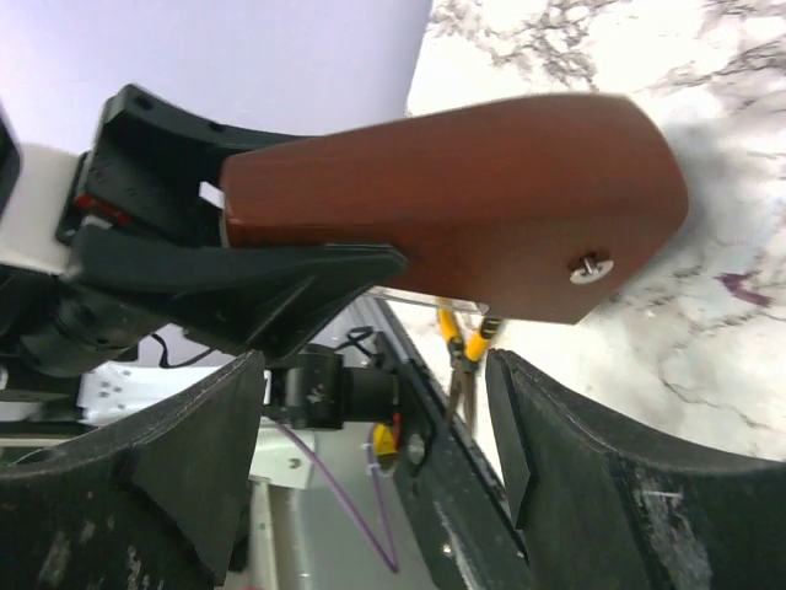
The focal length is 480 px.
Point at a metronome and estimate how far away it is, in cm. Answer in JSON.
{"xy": [491, 198], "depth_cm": 19.5}
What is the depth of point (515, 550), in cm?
34.9
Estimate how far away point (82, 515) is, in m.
0.06
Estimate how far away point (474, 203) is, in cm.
19.5
